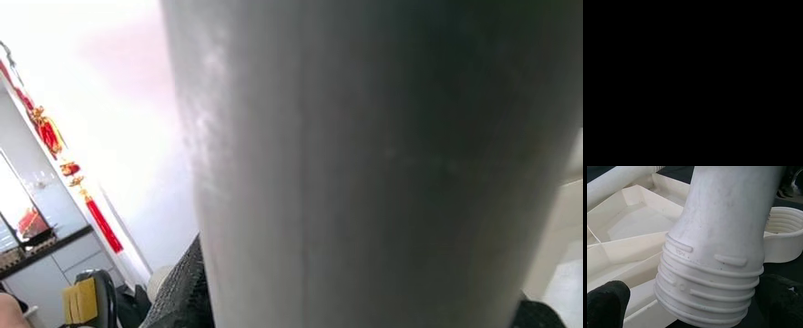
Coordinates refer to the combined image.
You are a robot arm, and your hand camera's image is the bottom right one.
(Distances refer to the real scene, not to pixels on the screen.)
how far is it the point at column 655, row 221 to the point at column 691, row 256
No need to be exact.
Around 23 centimeters.
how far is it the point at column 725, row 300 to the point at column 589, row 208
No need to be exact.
Around 32 centimeters.
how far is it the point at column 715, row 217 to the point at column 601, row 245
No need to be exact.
Around 18 centimeters.
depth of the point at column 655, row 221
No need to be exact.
Around 30 centimeters.
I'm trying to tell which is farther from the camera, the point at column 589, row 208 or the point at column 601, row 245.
The point at column 589, row 208.
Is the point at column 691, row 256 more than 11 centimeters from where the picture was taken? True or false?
False.
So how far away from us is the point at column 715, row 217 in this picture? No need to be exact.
Around 8 centimeters.
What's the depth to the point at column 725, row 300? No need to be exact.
Around 8 centimeters.
